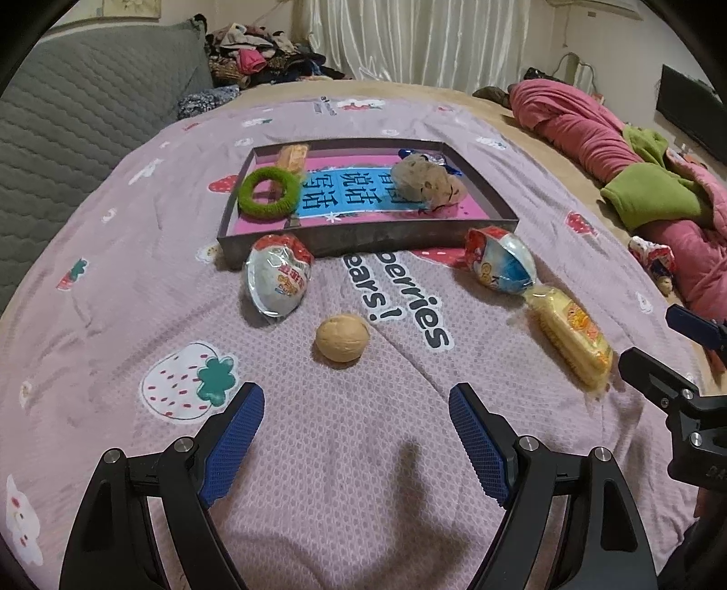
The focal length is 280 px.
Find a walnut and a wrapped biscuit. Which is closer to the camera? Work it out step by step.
Walnut: pixel (342, 338), depth: about 17.0 cm
Wrapped biscuit: pixel (292, 157), depth: about 32.5 cm
Comparison: 17.0 < 32.5
Closer: walnut
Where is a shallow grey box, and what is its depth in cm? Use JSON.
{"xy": [364, 238], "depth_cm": 24.7}
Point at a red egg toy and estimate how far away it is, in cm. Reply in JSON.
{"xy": [278, 279], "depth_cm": 18.5}
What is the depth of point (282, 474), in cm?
13.2
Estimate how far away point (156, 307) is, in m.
0.198
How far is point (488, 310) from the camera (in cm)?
20.5
